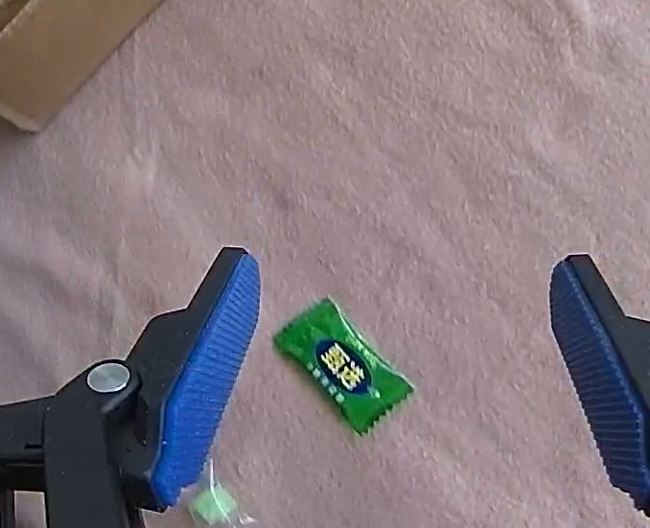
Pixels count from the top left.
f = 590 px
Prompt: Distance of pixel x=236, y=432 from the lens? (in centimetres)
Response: 21.7 cm

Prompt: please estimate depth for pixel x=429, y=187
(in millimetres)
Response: 208 mm

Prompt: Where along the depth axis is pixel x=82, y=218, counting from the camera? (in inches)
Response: 9.4 in

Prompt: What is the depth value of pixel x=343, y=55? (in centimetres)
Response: 21.9 cm

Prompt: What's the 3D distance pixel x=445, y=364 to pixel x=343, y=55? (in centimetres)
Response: 12.3 cm

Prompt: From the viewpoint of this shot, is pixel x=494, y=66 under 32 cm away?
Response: yes

